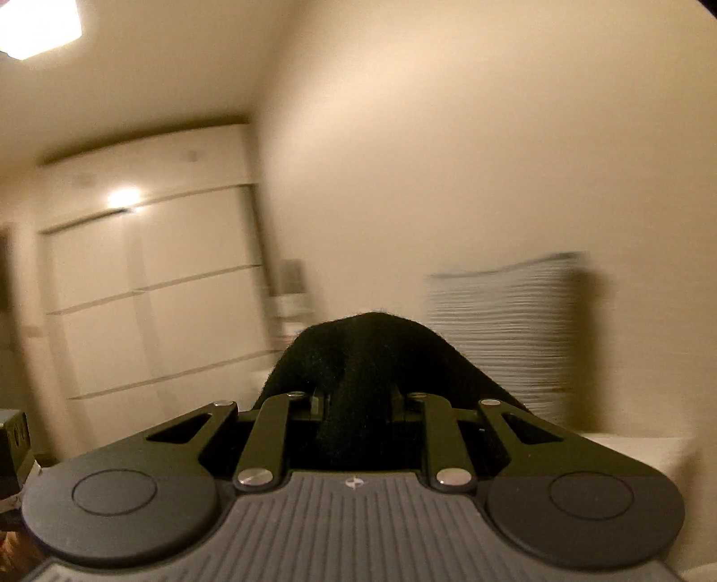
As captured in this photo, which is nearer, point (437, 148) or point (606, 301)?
point (606, 301)

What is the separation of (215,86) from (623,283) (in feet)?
8.099

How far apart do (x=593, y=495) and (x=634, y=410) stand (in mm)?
645

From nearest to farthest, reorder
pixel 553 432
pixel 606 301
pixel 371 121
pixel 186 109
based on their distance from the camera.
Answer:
pixel 553 432
pixel 606 301
pixel 371 121
pixel 186 109

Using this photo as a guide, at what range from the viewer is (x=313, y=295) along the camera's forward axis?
5.639 feet

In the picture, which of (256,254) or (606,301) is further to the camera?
(256,254)

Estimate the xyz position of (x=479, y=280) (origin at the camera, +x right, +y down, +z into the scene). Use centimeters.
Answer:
(23.4, -4.6, 61.4)

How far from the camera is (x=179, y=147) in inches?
79.57

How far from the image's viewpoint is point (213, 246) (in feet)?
7.016

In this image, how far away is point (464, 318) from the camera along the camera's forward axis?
2.076 ft

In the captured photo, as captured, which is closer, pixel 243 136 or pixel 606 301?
pixel 606 301

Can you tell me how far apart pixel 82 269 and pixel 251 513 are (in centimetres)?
258.9

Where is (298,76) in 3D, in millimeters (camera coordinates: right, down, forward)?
(-285, -1095, 1309)

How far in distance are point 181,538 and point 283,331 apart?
2.329 m

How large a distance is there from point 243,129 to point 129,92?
973 mm

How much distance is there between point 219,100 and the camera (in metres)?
1.958

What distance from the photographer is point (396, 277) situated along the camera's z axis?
1.024 metres

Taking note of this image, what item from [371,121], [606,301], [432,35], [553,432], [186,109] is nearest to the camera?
[553,432]

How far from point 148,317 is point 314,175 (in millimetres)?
1518

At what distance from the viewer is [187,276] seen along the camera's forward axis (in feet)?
6.770

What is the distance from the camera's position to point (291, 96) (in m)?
1.420

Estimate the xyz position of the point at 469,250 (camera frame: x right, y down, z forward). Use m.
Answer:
(0.261, -0.126, 0.744)

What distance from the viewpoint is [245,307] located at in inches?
87.14
